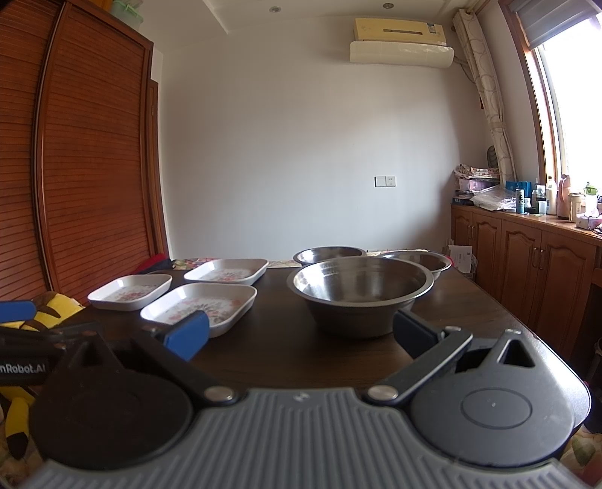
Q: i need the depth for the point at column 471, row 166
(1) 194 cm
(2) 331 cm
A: 1
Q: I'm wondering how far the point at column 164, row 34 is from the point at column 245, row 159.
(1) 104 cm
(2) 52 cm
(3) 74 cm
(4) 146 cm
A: 4
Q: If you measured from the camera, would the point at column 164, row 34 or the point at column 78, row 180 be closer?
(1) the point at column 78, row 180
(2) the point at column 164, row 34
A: 1
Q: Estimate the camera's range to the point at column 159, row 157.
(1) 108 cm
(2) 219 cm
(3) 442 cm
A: 2
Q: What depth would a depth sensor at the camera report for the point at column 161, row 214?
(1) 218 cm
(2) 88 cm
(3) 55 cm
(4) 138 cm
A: 1
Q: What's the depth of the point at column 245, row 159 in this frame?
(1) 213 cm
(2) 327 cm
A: 1
